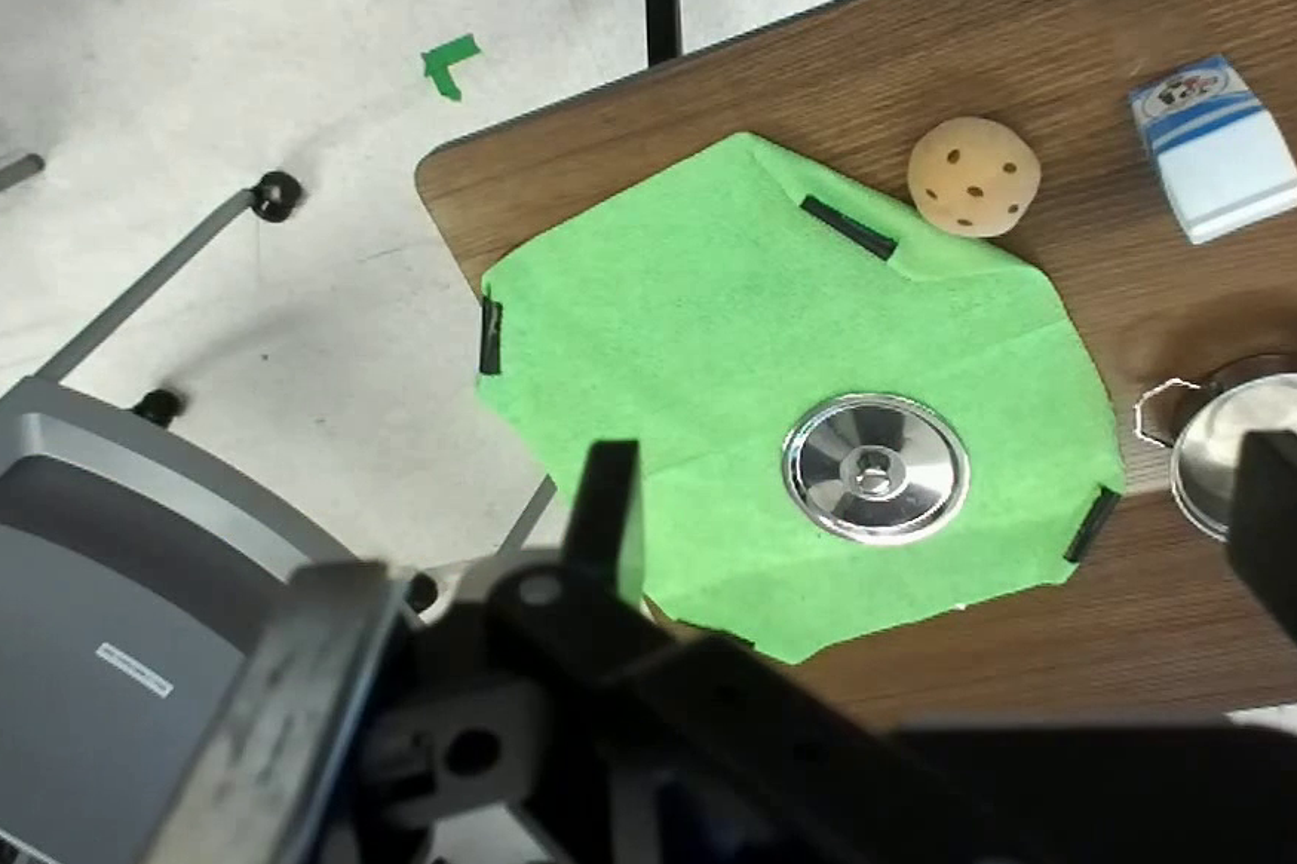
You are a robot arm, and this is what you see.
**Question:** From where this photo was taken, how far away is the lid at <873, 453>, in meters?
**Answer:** Approximately 0.569 meters

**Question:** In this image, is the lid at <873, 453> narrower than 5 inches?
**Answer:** Yes

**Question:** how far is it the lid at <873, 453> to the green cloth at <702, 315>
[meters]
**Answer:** Approximately 0.115 meters

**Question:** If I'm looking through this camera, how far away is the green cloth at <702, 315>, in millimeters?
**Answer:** Approximately 548 millimeters

